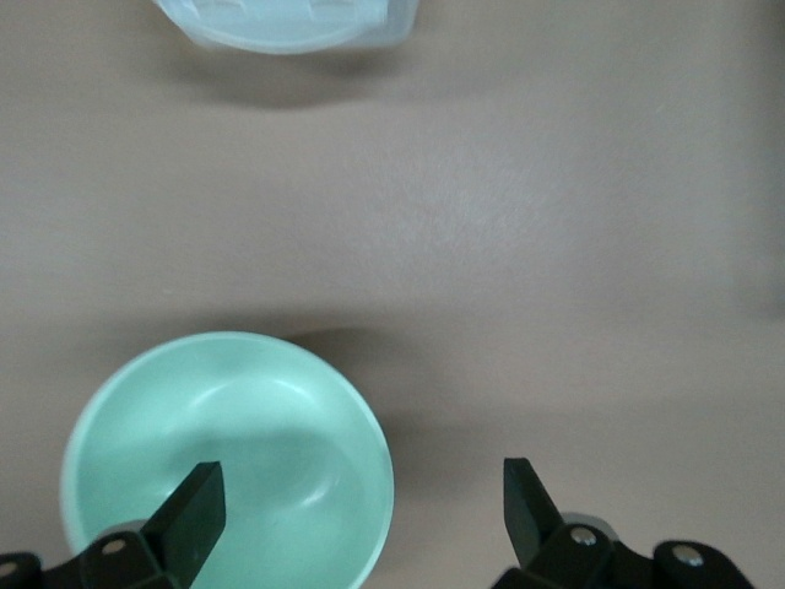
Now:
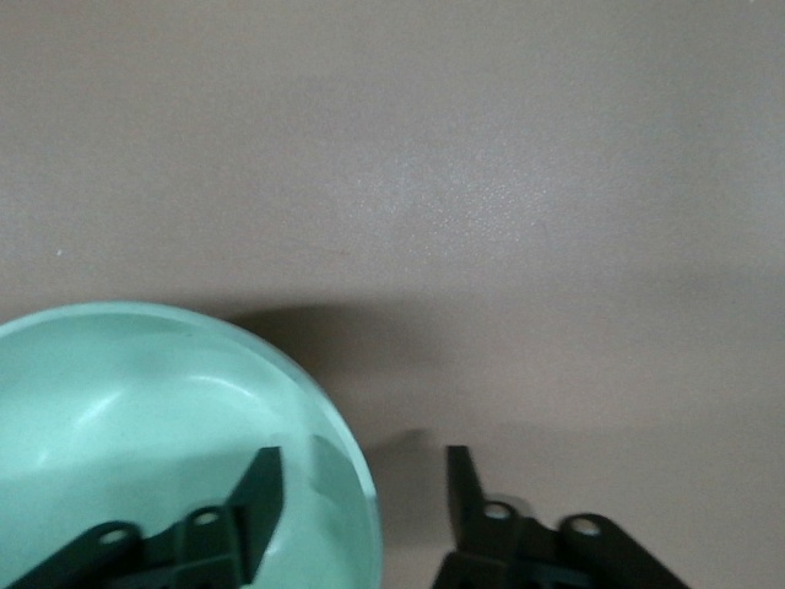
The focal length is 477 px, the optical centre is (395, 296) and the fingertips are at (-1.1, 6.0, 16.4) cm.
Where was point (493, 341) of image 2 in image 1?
[473, 354]
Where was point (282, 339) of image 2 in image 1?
[323, 350]
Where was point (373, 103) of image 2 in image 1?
[386, 185]
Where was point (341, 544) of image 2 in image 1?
[368, 494]
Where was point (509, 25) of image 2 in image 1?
[483, 129]
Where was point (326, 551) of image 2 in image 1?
[358, 500]
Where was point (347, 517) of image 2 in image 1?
[370, 477]
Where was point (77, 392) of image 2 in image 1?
[185, 384]
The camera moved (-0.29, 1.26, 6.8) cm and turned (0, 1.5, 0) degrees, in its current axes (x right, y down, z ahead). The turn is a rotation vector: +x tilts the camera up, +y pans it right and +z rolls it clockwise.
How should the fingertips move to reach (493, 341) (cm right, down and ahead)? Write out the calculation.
Match in image 1: (473, 354)
Lens distortion: small
With the camera's turn undone = (473, 354) rotated by (0, -1.5, 0) degrees = (460, 354)
Shift in x = 460 − 493 = -33 px
Pixels from centre = 460 − 395 = 65 px
Depth = (focal length × move right − pixels from centre × move ahead) ÷ shift = (477 × (-0.29) − 65 × 6.8) ÷ (-33) = (-138.33 − 442) ÷ (-33) = -580.33 ÷ (-33) = 17.6 cm
Right of the camera = (x − centre x) × depth ÷ focal length = (493 − 395) × 17.6 ÷ 477 = 3.6 cm
Down from the camera = (y − centre y) × depth ÷ focal length = (341 − 296) × 17.6 ÷ 477 = 1.7 cm
From the fingertips = (right, down, depth) − fingertips = (3.6, 1.7, 17.6) − (-1.1, 6.0, 16.4) = (4.7, -4.3, 1.2) cm
If I closed now, would that point be between the fingertips? no
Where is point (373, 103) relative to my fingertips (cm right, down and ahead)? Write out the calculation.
Match in image 1: (386, 185)
Lens distortion: small
With the camera's turn undone = (386, 185) rotated by (0, -1.5, 0) degrees = (373, 185)
Shift in y = 185 − 103 = 82 px
Pixels from centre = 185 − 296 = -111 px
Depth = (focal length × move down − pixels from centre × move ahead) ÷ shift = (477 × 1.26 − (-111) × 6.8) ÷ 82 = (601.02 − (-754.8)) ÷ 82 = 1355.82 ÷ 82 = 16.5 cm
Right of the camera = (x − centre x) × depth ÷ focal length = (373 − 395) × 16.5 ÷ 477 = -0.8 cm
Down from the camera = (y − centre y) × depth ÷ focal length = (103 − 296) × 16.5 ÷ 477 = -6.7 cm
From the fingertips = (right, down, depth) − fingertips = (-0.8, -6.7, 16.5) − (-1.1, 6.0, 16.4) = (0.3, -12.7, 0.1) cm
If I closed now, would that point be between the fingertips? no
